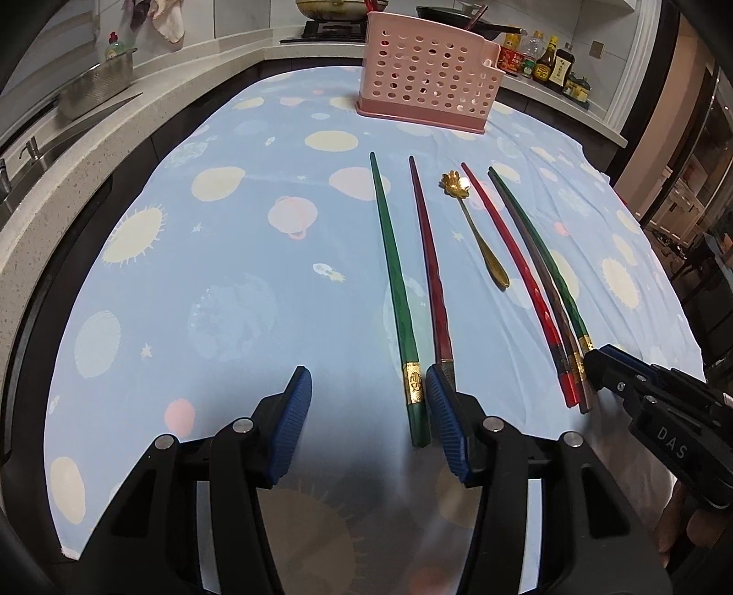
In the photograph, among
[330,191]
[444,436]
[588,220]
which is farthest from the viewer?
[588,220]

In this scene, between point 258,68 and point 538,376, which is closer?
point 538,376

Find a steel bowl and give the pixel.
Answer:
(95, 89)

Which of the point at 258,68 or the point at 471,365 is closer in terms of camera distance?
the point at 471,365

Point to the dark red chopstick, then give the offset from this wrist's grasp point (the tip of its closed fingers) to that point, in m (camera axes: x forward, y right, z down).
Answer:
[430,270], offset (0.036, 0.039, -0.051)

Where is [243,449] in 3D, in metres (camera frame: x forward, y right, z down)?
(0.067, -0.035, 0.044)

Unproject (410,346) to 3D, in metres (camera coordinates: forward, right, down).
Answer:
(0.138, 0.022, 0.025)

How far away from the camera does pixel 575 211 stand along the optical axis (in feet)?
0.811

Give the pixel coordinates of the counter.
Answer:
(27, 256)

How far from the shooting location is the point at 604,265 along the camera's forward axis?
8.03 inches

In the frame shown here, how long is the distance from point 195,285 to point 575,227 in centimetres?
33.4

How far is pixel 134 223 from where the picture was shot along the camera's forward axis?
0.170m

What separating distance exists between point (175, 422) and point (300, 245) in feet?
0.407

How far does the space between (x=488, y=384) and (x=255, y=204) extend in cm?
19.0

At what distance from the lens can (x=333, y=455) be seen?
0.106 meters

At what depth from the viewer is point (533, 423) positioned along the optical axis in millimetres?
119

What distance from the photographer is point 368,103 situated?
294 millimetres

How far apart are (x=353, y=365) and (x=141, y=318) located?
0.426 feet

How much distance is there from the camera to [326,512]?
9.1cm

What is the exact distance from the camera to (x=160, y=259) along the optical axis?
0.502 feet
